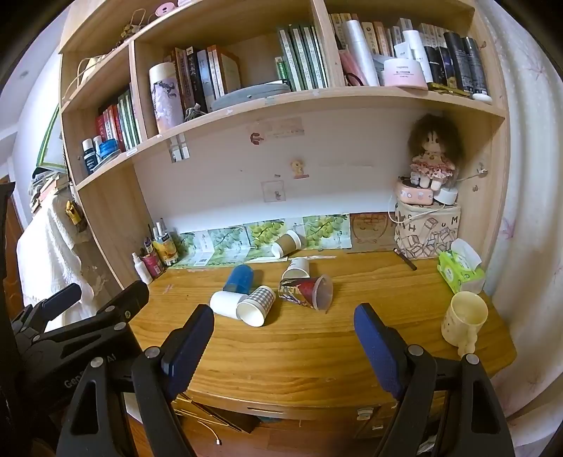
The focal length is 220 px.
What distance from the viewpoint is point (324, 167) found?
617mm

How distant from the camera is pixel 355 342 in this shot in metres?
0.39

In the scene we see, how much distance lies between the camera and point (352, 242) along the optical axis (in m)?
0.71

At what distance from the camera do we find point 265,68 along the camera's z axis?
46.8cm

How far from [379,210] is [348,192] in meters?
0.12

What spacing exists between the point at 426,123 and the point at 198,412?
3.944ft

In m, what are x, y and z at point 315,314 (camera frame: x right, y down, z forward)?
(0.068, 0.154, 0.475)

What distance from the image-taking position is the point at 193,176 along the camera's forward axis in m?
0.68

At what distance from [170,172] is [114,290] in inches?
19.79

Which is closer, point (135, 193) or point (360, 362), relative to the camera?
point (360, 362)

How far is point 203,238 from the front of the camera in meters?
0.81

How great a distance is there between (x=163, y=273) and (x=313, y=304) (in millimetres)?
613

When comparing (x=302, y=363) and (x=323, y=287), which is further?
(x=323, y=287)

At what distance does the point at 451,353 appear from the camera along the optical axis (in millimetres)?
291

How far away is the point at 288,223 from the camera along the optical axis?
728 mm

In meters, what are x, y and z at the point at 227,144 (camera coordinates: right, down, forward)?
(-0.182, -0.320, 0.611)

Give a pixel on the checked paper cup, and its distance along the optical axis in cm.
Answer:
(257, 305), 45.8 cm

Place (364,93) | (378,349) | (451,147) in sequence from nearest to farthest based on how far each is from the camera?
(378,349), (364,93), (451,147)

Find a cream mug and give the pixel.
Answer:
[465,318]
